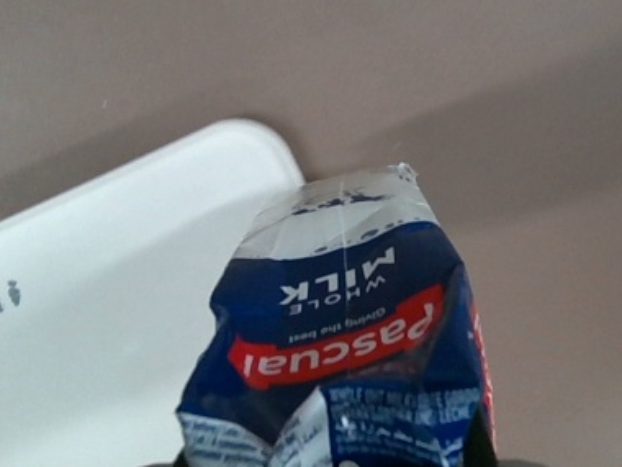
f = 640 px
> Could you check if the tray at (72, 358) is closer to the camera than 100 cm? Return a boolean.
True
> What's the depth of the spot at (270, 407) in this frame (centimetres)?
13.2 cm or so.
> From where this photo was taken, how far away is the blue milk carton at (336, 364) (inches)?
5.6 in from the camera.
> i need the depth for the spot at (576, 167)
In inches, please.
Looks like 15.4 in.
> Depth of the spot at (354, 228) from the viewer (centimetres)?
Roughly 20.0 cm.
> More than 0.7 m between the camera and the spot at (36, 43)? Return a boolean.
False
